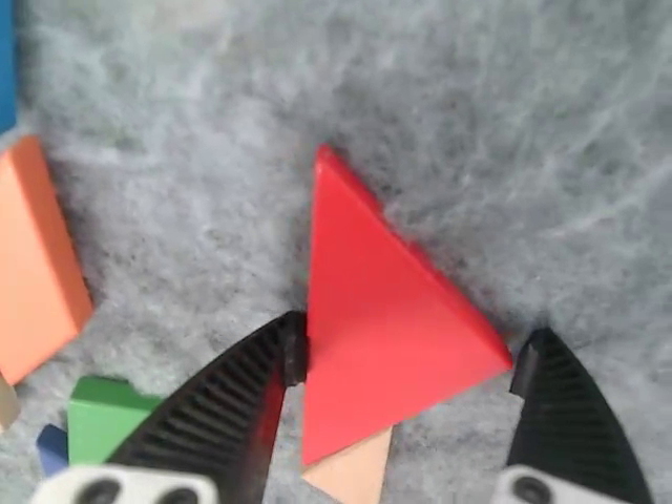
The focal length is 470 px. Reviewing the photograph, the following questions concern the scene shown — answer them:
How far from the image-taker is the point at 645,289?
10.6 cm

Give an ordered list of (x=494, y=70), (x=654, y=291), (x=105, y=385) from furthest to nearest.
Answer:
1. (x=105, y=385)
2. (x=654, y=291)
3. (x=494, y=70)

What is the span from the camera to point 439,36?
7.9cm

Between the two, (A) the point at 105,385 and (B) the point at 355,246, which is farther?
(A) the point at 105,385

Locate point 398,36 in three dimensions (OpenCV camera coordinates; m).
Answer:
(0.009, -0.036, 0.079)

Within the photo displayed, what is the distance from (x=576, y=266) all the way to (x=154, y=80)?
93mm

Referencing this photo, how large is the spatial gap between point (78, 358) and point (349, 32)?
0.111m

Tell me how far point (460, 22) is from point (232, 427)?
0.080m

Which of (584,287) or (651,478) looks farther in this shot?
(651,478)

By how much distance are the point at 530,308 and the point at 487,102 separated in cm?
5.1

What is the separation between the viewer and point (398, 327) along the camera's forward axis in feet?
0.347

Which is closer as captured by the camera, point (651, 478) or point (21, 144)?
point (21, 144)

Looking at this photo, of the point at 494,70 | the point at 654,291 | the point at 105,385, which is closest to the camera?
the point at 494,70

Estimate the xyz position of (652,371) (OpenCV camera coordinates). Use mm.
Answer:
(77, 30, 120)

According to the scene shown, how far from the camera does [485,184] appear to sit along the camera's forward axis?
9.4cm

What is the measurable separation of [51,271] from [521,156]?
0.100m

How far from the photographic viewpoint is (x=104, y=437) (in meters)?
0.132

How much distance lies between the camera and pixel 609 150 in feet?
0.291

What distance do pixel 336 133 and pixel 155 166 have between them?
0.037 m

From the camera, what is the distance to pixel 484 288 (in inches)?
4.26

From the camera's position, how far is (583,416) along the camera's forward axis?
0.292 ft

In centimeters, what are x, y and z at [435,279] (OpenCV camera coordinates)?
(1.9, 0.6, 10.0)

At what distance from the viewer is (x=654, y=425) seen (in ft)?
0.434
